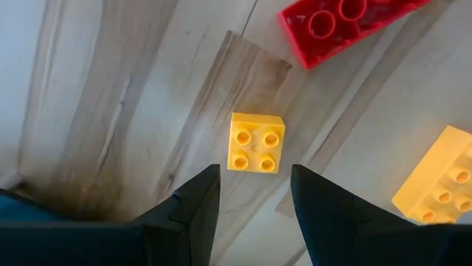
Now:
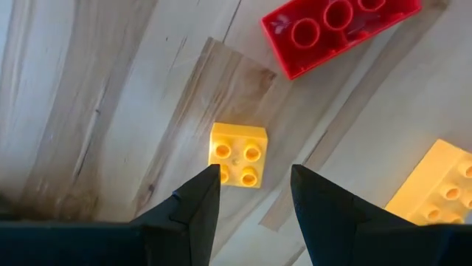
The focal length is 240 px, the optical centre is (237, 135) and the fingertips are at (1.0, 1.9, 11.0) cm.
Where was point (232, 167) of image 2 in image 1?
[251, 153]
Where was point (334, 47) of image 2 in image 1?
[348, 37]
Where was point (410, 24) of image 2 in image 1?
[420, 15]
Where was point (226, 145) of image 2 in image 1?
[246, 131]
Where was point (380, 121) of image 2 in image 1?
[391, 109]
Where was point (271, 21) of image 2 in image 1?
[289, 14]
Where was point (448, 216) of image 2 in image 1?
[458, 199]
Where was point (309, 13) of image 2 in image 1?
[325, 5]
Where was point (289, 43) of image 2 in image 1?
[306, 34]
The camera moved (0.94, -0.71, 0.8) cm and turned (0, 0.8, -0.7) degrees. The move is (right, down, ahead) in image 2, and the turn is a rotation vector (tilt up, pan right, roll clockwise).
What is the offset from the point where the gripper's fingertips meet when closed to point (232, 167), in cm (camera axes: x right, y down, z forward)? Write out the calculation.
In image 1: (251, 153)
Lens distortion: small
With the camera's turn undone = (251, 153) rotated by (0, -0.8, 0.7) degrees = (247, 153)
Shift in x = 247 - 232 = 15 px
Pixels from centre = 247 - 237 = 10 px
Depth = (focal length × move right - pixels from centre × move ahead) / shift = (240 × 0.94 - 10 × 0.8) / 15 = (225.6 - 8) / 15 = 217.6 / 15 = 14.5 cm
Right of the camera = (x - centre x) × depth / focal length = (232 - 237) × 14.5 / 240 = -0.3 cm
Down from the camera = (y - centre y) × depth / focal length = (167 - 135) × 14.5 / 240 = 1.9 cm
From the fingertips = (right, down, depth) - fingertips = (-0.3, 1.9, 14.5) - (1.0, 1.9, 11.0) = (-1.3, 0.0, 3.5) cm
Would the fingertips close on that exact spot? no
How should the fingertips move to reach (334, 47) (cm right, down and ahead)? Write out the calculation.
In image 1: (348, 37)
Lens distortion: small, but the point shifts too little to triangulate reliably
Depth ≈ 11.3 cm
Right of the camera = (x - centre x) × depth / focal length = (334 - 237) × 11.3 / 240 = 4.6 cm
Down from the camera = (y - centre y) × depth / focal length = (47 - 135) × 11.3 / 240 = -4.1 cm
From the fingertips = (right, down, depth) - fingertips = (4.6, -4.1, 11.3) - (1.0, 1.9, 11.0) = (3.6, -6.0, 0.3) cm
Would the fingertips close on that exact spot? no
